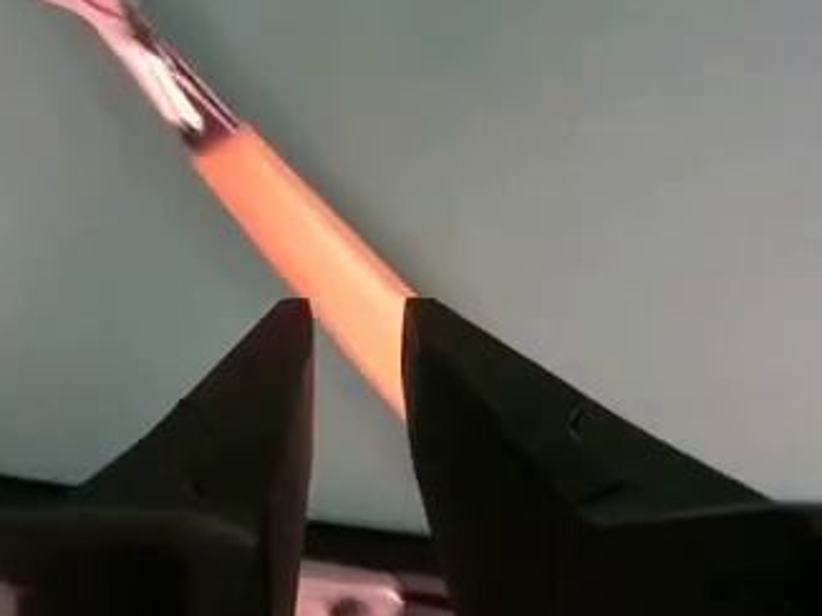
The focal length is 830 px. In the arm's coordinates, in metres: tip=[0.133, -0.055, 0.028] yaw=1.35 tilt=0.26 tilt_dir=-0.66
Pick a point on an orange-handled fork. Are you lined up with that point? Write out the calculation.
Orange-handled fork: at (253, 193)
Spot straight below the gripper: (383, 177)
Gap right in the picture ≈ -0.021 m
Gap up in the picture ≈ -0.002 m
Picture right, in the arm's axes = (cos(yaw), sin(yaw)) = (cos(1.35), sin(1.35)) = (0.219, 0.976)
Picture up, in the arm's axes = (-sin(yaw), cos(yaw)) = (-0.976, 0.219)
Move = gap right × picture right + gap up × picture up = -0.021 × (0.219, 0.976) + (-0.002) × (-0.976, 0.219) = (-0.003, -0.021) m
Goal = tip + move = (0.133, -0.055) + (-0.003, -0.021) = (0.130, -0.076) m
Distance to move = √((-0.003)² + (-0.021)²) = 0.021 m
Lined up (within 0.02 m)? 0.021 ≥ 0.02, so no
